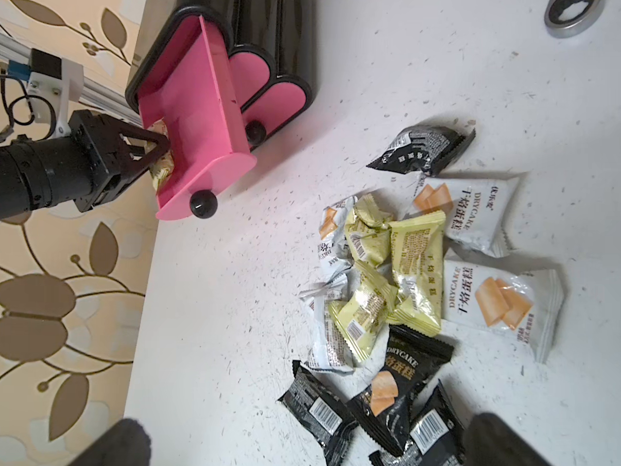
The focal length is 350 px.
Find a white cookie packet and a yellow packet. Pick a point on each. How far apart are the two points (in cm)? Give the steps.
White cookie packet: pixel (495, 301), depth ≈ 22.6 cm
Yellow packet: pixel (361, 316), depth ≈ 30.2 cm
Difference in the image plane ≈ 7.7 cm
Depth difference = 30.2 − 22.6 = 7.6 cm
Total distance = √(difference in the image plane² + depth difference²) = √(7.7² + 7.6²) = 10.8 cm
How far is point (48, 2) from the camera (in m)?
0.610
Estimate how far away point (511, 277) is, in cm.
22.6
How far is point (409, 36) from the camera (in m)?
0.360
